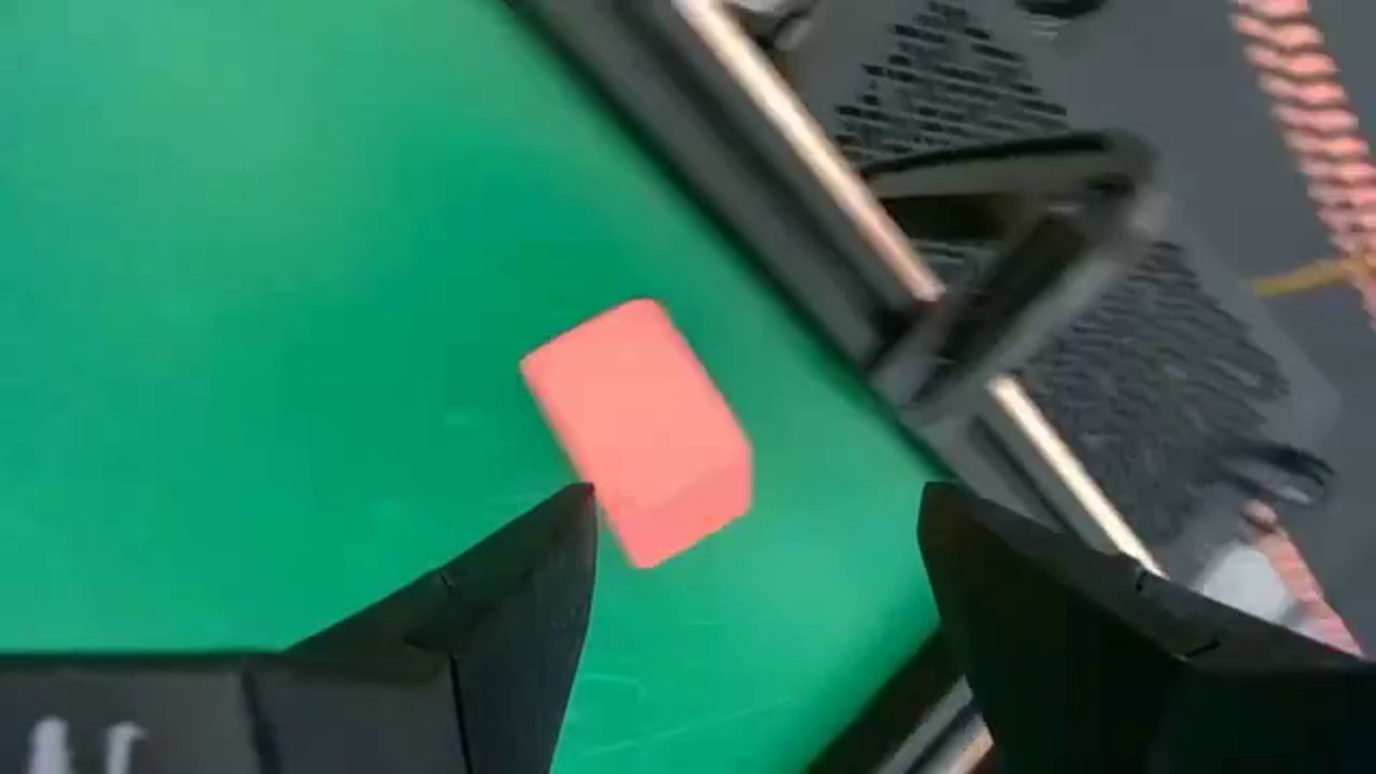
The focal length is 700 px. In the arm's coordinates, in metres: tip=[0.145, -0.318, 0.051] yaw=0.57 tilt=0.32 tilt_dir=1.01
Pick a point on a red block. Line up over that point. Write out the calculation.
Red block: pixel (639, 433)
Spot straight below the gripper: (708, 458)
Gap right in the picture: about -0.012 m
Gap up in the picture: about 0.004 m
Picture right, in the arm's axes = (cos(yaw), sin(yaw)) = (cos(0.57), sin(0.57)) = (0.842, 0.540)
Picture up, in the arm's axes = (-sin(yaw), cos(yaw)) = (-0.540, 0.842)
Move = gap right * picture right + gap up * picture up = -0.012 * (0.842, 0.540) + 0.004 * (-0.540, 0.842) = (-0.012, -0.003) m
New position = tip + move = (0.145, -0.318) + (-0.012, -0.003) = (0.133, -0.321) m
Distance to move = sqrt((-0.012)^2 + (-0.003)^2) = 0.012 m
Lined up before the move (within 0.02 m)? 0.012 < 0.02, so yes
